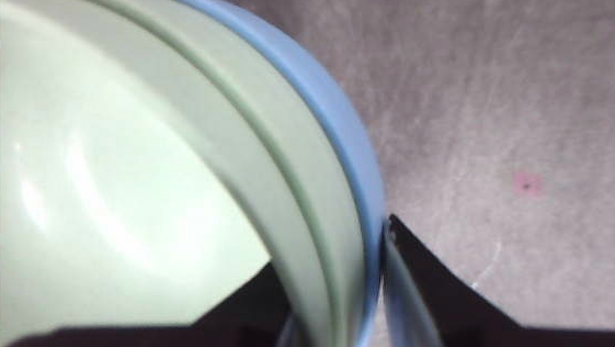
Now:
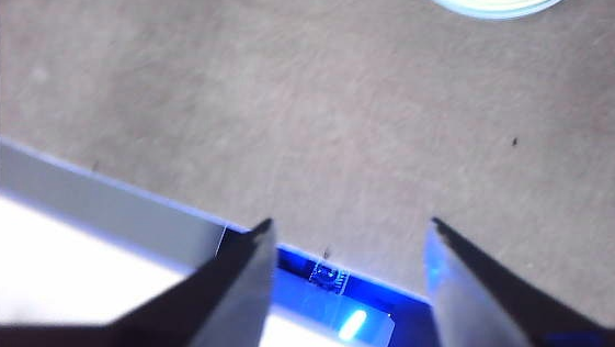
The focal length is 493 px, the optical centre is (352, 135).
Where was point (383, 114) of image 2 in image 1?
out of view
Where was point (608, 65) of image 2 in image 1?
hidden
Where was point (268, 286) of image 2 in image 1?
on the gripper
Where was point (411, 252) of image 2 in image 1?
out of view
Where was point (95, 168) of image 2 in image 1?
out of view
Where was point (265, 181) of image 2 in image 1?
out of view
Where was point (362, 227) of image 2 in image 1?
out of view
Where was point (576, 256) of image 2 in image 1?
out of view
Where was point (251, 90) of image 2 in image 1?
out of view
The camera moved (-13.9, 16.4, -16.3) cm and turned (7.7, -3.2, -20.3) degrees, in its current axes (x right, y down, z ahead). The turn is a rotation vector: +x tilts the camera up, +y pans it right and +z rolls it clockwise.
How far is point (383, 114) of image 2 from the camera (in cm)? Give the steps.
Match in image 1: out of view, so can't triangulate
Depth: about 37.4 cm
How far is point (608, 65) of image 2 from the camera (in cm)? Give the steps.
Match in image 1: hidden, so can't triangulate
Depth: about 34.0 cm
